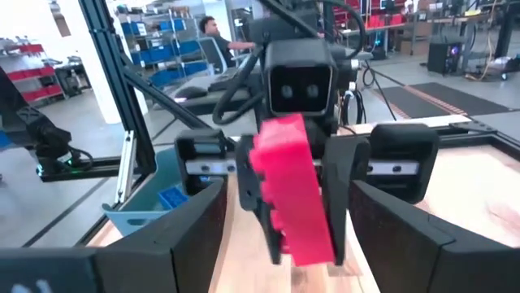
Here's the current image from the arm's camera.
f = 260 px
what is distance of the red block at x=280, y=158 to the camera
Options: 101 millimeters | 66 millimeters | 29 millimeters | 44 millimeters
101 millimeters

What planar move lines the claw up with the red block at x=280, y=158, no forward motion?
4 millimeters left and 16 millimeters up

